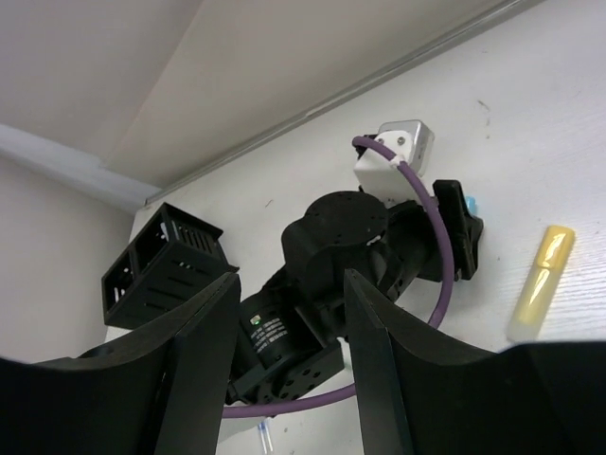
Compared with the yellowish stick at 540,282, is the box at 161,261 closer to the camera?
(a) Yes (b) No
(b) No
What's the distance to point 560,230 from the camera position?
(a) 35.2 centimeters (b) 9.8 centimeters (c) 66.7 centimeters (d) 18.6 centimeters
(a) 35.2 centimeters
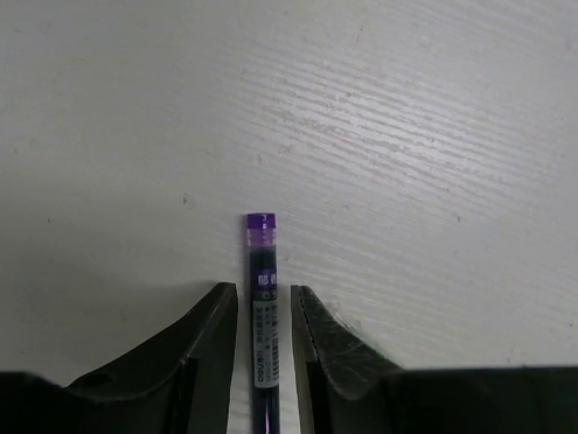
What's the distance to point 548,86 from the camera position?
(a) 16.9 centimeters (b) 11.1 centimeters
(a) 16.9 centimeters
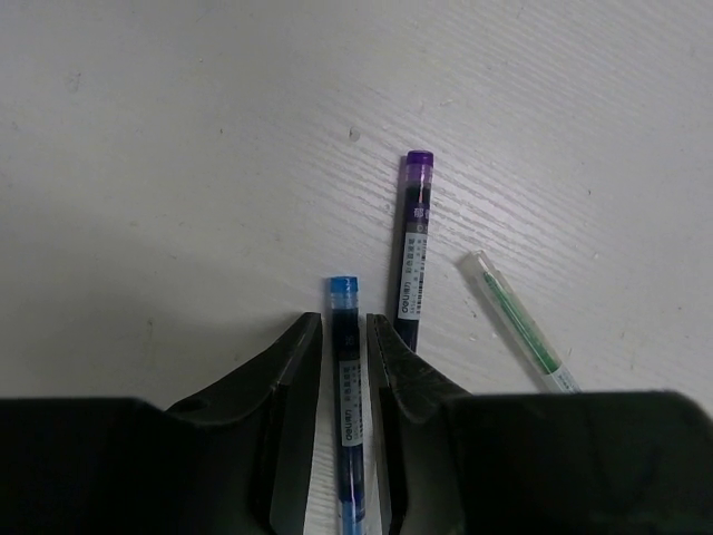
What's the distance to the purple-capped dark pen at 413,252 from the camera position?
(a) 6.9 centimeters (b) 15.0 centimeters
(b) 15.0 centimeters
